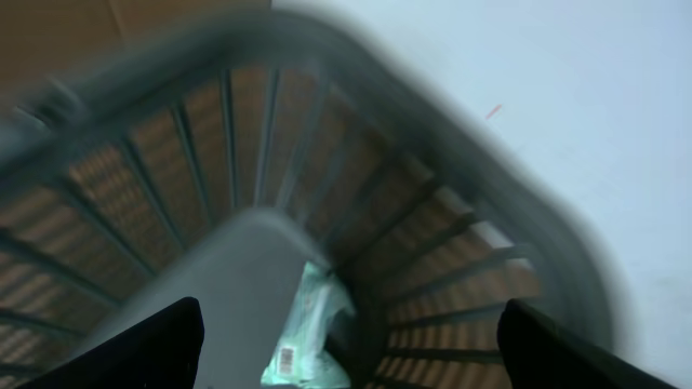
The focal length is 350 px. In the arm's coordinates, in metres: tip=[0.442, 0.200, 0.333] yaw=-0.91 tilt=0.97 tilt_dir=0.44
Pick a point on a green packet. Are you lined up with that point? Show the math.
Green packet: at (304, 366)
Going straight down, the gripper lands at: (254, 360)
Error right in the picture ≈ 0.046 m
Error up in the picture ≈ -0.006 m
Picture right, in the arm's axes = (cos(yaw), sin(yaw)) = (cos(-0.91), sin(-0.91)) = (0.614, -0.790)
Picture up, in the arm's axes = (-sin(yaw), cos(yaw)) = (0.790, 0.614)
Move = error right * picture right + error up * picture up = 0.046 * (0.614, -0.790) + (-0.006) * (0.790, 0.614) = (0.024, -0.040) m
Target = tip + move = (0.442, 0.200) + (0.024, -0.040) = (0.466, 0.160) m
Distance to move = sqrt(0.024^2 + (-0.040)^2) = 0.047 m
Lined up (within 0.02 m)? 0.047 >= 0.02, so no
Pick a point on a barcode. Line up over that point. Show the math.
Barcode: at (287, 351)
Going straight down, the gripper lands at: (254, 360)
Error right in the picture ≈ 0.029 m
Error up in the picture ≈ 0.008 m
Picture right, in the arm's axes = (cos(yaw), sin(yaw)) = (cos(-0.91), sin(-0.91)) = (0.614, -0.790)
Picture up, in the arm's axes = (-sin(yaw), cos(yaw)) = (0.790, 0.614)
Move = error right * picture right + error up * picture up = 0.029 * (0.614, -0.790) + 0.008 * (0.790, 0.614) = (0.024, -0.018) m
Target = tip + move = (0.442, 0.200) + (0.024, -0.018) = (0.466, 0.182) m
Distance to move = sqrt(0.024^2 + (-0.018)^2) = 0.030 m
Lined up already (within 0.02 m)? 0.030 >= 0.02, so no
